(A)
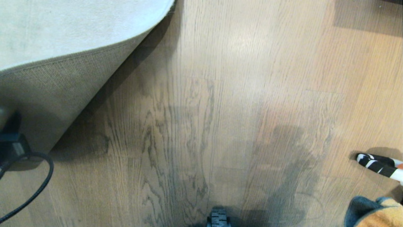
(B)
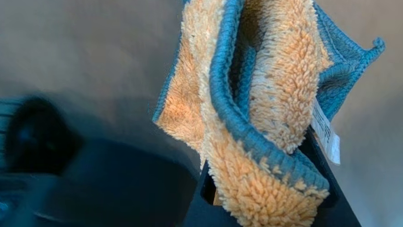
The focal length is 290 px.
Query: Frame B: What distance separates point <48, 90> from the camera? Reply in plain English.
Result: About 48.2 cm from the camera.
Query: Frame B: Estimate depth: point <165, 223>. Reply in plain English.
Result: About 38.6 cm from the camera.
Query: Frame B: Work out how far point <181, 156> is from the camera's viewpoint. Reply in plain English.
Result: The depth is 55.7 cm.
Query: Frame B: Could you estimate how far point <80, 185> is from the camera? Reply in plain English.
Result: About 35.7 cm.
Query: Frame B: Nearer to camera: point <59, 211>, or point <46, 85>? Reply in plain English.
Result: Point <59, 211> is the nearer one.
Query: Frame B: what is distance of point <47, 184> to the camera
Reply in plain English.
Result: It's 33.7 cm away.
